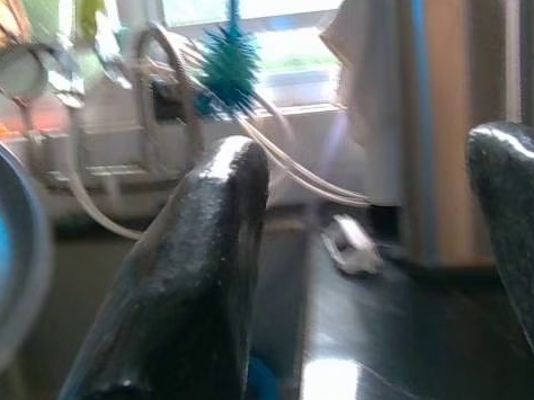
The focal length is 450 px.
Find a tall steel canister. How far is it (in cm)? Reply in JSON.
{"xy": [464, 42], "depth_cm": 32.9}
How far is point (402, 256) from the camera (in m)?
0.38
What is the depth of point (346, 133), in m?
0.55
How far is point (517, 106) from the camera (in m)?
0.33
